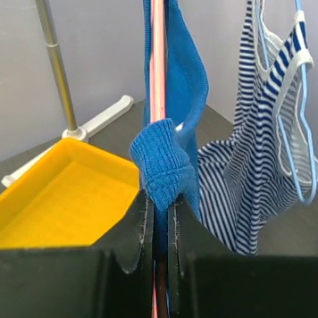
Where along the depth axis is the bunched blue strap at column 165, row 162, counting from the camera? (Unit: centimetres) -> 12.5cm
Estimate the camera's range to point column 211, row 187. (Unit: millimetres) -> 664mm
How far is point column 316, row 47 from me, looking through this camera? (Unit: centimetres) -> 58.9cm
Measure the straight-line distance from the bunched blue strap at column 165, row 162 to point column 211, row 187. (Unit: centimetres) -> 55.1cm
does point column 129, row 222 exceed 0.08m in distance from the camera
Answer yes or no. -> Yes
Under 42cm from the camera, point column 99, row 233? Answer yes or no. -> No
